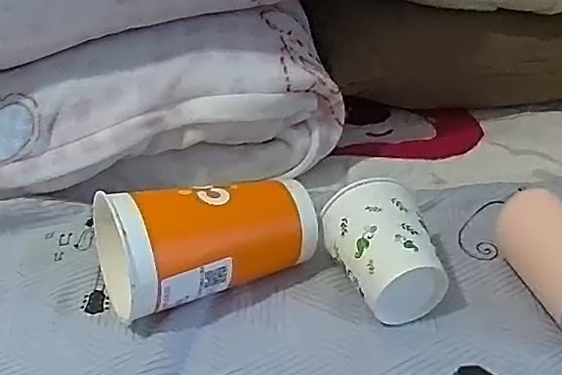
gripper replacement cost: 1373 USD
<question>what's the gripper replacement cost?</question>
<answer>1373 USD</answer>
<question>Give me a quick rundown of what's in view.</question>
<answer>Two paper cups are lying on a light grey patterned fabric, one bigger than the other. Behind them is folded bedding, with something dark brown at the top right. A smooth peach-coloured object pokes in at the right edge.</answer>
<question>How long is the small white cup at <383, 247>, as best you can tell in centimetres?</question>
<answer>Approximately 10.0 cm</answer>
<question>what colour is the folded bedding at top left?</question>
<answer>It's a pale whitish pink.</answer>
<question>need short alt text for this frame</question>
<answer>Two disposable cups tipped over on a patterned sheet beside folded bedding.</answer>
